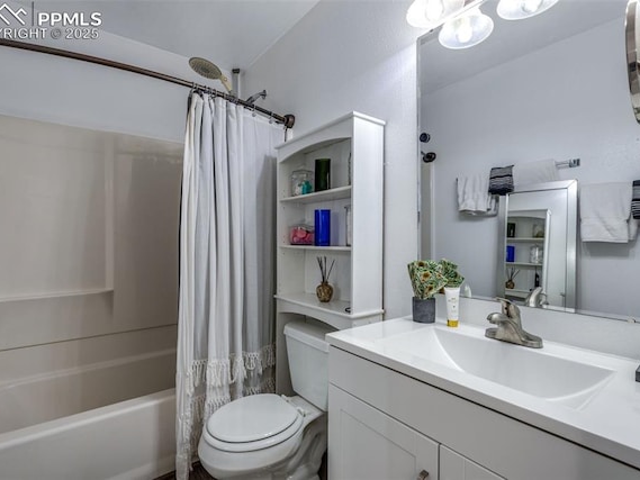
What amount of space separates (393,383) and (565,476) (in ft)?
1.24

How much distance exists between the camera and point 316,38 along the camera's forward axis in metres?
1.86

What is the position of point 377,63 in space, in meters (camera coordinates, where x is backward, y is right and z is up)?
(-1.50, 0.27, 0.84)

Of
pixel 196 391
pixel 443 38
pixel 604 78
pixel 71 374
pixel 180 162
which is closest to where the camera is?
pixel 604 78

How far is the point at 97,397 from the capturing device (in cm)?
206

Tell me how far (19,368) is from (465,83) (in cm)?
277

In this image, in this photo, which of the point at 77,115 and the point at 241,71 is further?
the point at 241,71

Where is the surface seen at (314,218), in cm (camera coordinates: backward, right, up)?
(-178, -3, 12)

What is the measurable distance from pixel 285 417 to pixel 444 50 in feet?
5.42

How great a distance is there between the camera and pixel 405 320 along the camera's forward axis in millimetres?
1268

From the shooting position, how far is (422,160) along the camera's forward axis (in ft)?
4.41

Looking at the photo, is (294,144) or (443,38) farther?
(294,144)

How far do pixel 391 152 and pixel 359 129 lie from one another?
189 mm

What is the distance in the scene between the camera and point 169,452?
161 centimetres

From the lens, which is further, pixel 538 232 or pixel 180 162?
pixel 180 162

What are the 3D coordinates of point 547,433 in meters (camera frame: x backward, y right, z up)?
(-0.58, 0.41, -0.35)

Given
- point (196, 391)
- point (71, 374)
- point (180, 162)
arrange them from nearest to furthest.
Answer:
1. point (196, 391)
2. point (71, 374)
3. point (180, 162)

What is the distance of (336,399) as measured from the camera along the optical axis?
3.40ft

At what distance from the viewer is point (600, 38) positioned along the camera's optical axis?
3.01 ft

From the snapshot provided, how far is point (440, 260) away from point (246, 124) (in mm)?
1274

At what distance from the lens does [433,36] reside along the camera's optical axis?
51.0 inches

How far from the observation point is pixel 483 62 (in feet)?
3.91

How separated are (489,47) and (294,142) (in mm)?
967
